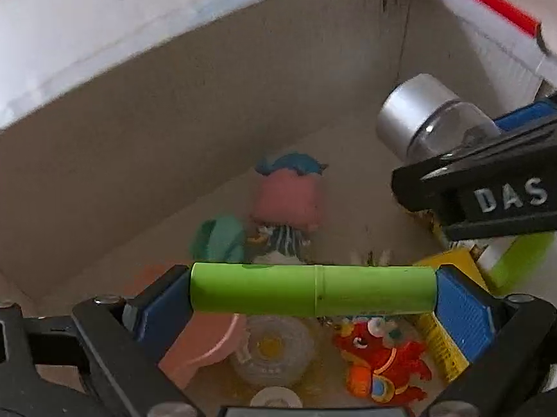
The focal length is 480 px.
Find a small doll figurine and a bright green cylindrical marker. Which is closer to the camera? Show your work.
Small doll figurine: pixel (288, 198), depth ≈ 23.9 cm
Bright green cylindrical marker: pixel (221, 287), depth ≈ 13.6 cm
Comparison: 13.6 < 23.9
Answer: bright green cylindrical marker
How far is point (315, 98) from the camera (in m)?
0.279
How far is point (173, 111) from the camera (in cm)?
21.5
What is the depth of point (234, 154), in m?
0.262
